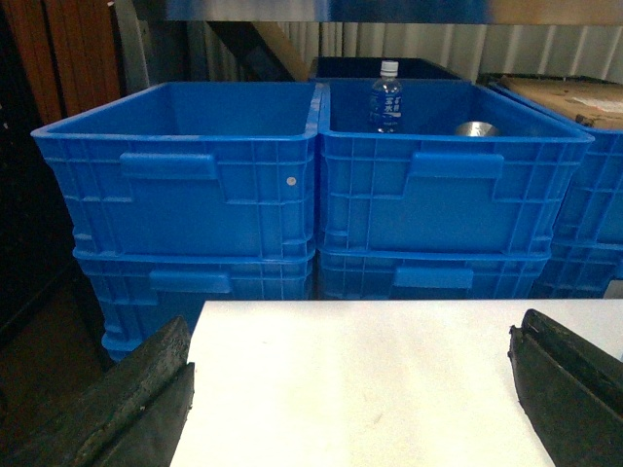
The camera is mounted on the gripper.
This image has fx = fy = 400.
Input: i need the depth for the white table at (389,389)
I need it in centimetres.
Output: 38.8 cm, roughly.
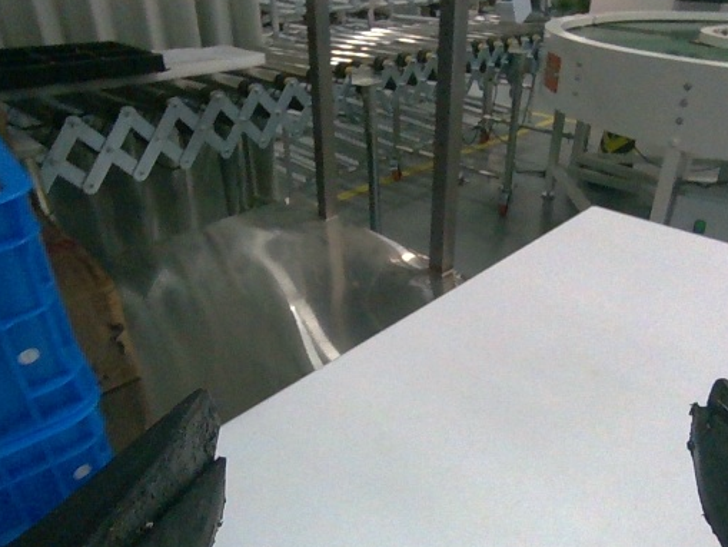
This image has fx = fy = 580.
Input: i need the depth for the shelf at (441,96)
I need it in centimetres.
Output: 103.3 cm, roughly.
